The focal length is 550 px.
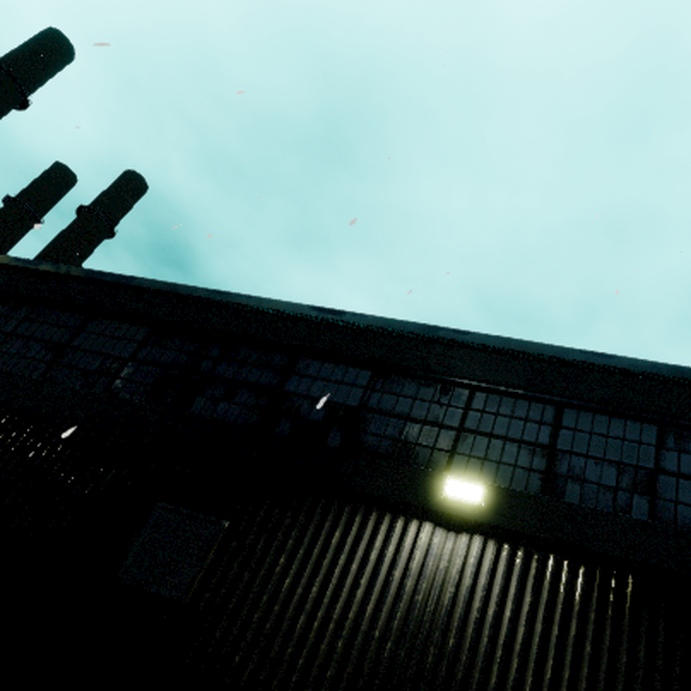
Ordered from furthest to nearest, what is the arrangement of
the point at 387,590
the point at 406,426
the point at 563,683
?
the point at 406,426 → the point at 387,590 → the point at 563,683

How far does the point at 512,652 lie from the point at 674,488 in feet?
9.08

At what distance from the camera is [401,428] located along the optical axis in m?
7.21

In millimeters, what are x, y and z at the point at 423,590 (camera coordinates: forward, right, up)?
(5571, 830, -2637)

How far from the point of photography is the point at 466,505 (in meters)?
6.11

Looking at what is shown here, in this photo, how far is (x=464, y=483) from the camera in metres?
6.13

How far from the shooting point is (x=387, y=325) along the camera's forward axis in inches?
320

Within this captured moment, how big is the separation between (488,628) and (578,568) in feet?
3.87

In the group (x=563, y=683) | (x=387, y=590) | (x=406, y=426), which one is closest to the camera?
(x=563, y=683)

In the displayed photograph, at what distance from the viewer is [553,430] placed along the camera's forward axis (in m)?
6.72

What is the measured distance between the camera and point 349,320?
8.34 metres

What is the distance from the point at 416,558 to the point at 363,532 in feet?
2.31

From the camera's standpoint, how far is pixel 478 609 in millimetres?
5318

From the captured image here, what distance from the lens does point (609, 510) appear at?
5.86m

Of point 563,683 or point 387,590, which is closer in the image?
point 563,683

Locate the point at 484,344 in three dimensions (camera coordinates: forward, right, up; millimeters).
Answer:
(7543, 1952, 19)

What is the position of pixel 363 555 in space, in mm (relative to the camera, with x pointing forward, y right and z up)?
(5987, 198, -2370)

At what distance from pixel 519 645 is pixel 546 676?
0.37 metres

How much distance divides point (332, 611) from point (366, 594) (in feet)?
1.33

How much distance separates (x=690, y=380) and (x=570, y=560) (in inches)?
115

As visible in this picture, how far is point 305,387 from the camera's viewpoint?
801cm
